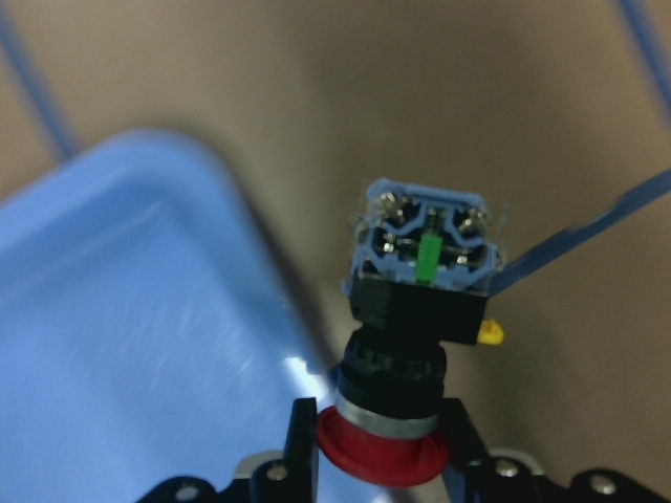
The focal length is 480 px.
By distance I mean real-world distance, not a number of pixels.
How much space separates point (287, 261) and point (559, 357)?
136 mm

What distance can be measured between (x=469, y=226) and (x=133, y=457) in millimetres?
195

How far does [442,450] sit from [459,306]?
0.042 m

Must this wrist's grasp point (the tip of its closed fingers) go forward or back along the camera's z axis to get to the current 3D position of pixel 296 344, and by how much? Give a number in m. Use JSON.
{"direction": "forward", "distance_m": 0.061}

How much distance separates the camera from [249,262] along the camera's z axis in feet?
0.689

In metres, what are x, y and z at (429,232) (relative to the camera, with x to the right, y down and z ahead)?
(0.023, -0.005, 0.128)

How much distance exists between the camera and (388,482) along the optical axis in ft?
0.422

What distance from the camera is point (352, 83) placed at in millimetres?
217

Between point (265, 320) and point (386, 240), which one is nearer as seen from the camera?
point (386, 240)

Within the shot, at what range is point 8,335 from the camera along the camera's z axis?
0.728 feet

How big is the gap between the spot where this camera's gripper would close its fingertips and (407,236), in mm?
70

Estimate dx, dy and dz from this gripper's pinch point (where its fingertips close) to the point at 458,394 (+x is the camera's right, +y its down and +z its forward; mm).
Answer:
(44, 10, 70)

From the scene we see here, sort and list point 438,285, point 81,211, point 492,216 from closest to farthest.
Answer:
point 438,285 → point 81,211 → point 492,216

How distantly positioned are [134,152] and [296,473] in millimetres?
147

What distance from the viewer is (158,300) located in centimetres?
22.1

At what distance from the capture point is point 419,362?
0.127m

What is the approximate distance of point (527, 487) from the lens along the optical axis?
0.105 metres

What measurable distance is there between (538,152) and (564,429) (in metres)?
0.132

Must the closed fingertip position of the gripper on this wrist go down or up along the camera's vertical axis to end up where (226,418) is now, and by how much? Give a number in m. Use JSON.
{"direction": "down", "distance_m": 0.020}

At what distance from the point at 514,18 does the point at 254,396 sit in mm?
208

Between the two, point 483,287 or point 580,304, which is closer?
point 483,287

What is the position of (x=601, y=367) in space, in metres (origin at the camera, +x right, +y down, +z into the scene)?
(0.124, 0.056, 0.230)

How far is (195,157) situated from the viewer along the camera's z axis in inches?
7.95

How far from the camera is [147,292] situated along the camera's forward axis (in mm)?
221

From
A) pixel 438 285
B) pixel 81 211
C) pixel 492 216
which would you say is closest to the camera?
pixel 438 285

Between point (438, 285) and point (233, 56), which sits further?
point (233, 56)

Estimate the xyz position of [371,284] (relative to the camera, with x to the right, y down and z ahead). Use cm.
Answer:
(0.8, 0.9, 12.8)
